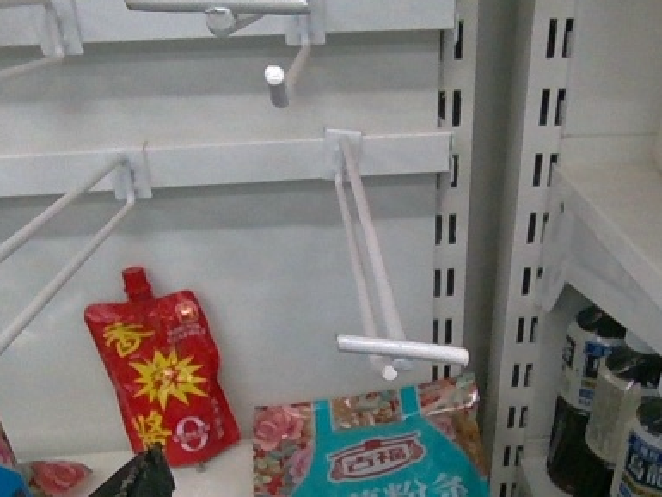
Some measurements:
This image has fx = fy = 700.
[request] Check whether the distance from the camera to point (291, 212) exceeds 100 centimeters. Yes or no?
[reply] no
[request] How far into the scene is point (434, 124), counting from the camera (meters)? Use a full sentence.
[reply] The camera sees point (434, 124) at a depth of 0.527 meters.
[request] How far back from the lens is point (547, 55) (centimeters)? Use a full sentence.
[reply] Point (547, 55) lies at roughly 51.2 centimeters from the camera.
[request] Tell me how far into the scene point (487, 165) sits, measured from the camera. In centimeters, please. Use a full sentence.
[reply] The distance from the camera to point (487, 165) is 57.2 centimeters.
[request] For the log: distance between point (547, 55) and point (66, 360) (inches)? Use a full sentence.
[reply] The actual distance between point (547, 55) and point (66, 360) is close to 17.8 inches.
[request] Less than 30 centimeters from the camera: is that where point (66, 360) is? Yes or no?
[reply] no
